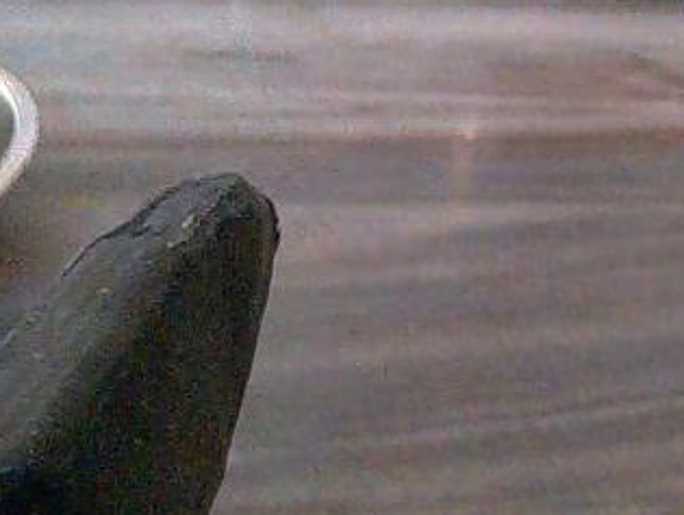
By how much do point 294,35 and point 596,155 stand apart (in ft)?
0.472

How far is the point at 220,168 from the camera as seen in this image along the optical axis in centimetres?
27.3

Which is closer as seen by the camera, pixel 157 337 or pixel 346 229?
pixel 157 337

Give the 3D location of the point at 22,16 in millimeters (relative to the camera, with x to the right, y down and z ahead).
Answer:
(-128, -99, 372)

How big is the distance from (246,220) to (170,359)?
0.069 feet

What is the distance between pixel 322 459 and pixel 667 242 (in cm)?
12.3

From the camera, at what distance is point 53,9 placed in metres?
0.381

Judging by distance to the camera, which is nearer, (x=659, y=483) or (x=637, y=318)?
(x=659, y=483)

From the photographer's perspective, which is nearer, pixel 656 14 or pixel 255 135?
pixel 255 135

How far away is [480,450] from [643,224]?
10.4 centimetres

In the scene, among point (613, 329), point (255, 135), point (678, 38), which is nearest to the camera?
point (613, 329)

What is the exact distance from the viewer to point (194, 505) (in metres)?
0.083

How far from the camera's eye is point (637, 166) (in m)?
0.281

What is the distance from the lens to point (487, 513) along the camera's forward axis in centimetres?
16.8

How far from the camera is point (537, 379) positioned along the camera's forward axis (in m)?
0.197

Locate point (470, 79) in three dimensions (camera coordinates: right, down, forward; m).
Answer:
(0.050, -0.070, 0.336)

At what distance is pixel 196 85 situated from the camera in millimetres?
322

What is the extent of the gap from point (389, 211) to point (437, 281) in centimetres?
3.4

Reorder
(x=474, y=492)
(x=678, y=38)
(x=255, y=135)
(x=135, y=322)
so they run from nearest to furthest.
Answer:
(x=135, y=322)
(x=474, y=492)
(x=255, y=135)
(x=678, y=38)

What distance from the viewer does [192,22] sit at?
0.375 metres

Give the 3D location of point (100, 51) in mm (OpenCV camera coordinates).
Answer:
(-91, -79, 345)

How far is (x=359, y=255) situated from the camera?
0.237 meters
